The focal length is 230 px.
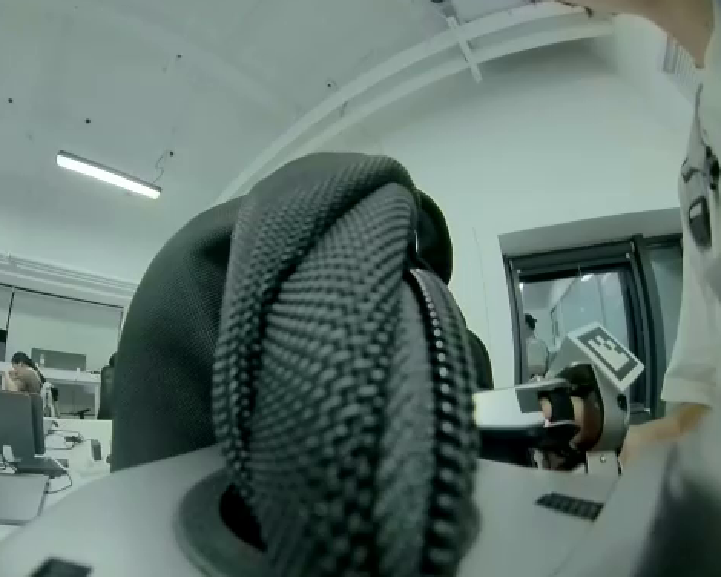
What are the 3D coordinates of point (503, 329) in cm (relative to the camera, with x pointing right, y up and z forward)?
(63.1, -16.2, 95.8)

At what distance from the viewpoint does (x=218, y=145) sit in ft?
6.64

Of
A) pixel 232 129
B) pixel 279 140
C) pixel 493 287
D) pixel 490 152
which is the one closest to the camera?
pixel 493 287

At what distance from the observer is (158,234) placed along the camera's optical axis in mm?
2645

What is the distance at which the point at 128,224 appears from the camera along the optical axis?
2.26 m

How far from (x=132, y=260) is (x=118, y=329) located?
1080mm

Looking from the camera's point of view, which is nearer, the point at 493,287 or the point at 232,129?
the point at 493,287

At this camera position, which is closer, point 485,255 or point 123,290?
point 485,255

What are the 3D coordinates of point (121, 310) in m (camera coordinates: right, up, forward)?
(-3.460, -0.230, 2.298)

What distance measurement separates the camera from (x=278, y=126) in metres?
2.01

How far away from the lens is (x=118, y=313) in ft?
7.39

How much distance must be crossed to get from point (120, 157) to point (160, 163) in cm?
51.0

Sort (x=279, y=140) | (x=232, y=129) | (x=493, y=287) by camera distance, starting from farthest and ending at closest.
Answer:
(x=232, y=129), (x=279, y=140), (x=493, y=287)

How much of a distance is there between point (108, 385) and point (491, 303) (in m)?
2.99

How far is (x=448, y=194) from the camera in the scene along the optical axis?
128.2cm

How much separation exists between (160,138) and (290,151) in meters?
1.61

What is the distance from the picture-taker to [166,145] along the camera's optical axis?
5.879ft

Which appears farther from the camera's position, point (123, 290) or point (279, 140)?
point (123, 290)

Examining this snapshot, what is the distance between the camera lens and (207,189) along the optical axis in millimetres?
2522

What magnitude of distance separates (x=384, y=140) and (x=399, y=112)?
0.29 meters

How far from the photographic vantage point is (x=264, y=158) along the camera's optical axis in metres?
1.68

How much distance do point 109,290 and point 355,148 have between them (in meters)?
3.41

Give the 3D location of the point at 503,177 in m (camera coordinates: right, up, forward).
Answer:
(0.771, 0.593, 1.136)
